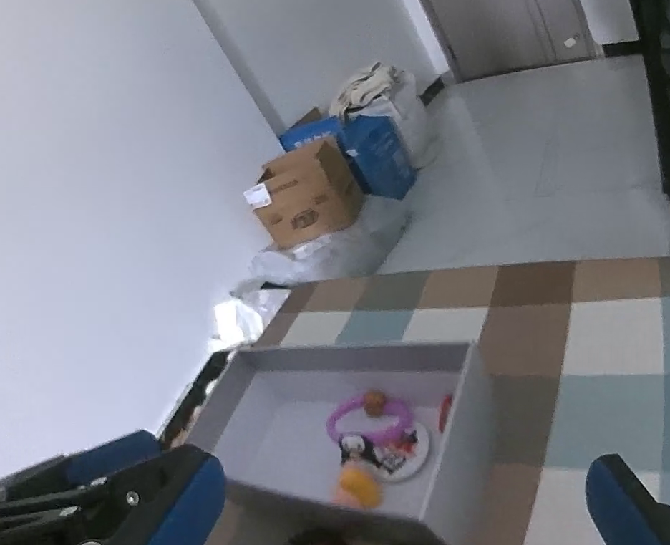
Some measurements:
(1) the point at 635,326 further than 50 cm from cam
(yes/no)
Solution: no
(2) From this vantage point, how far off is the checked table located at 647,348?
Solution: Its depth is about 20.8 cm.
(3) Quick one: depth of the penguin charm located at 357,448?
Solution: I'd estimate 23.2 cm.
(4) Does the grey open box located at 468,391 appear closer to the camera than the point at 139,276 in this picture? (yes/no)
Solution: yes
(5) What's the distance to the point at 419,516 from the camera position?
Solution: Close to 14.9 cm.
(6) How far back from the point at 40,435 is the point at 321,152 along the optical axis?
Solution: 35.9 cm.
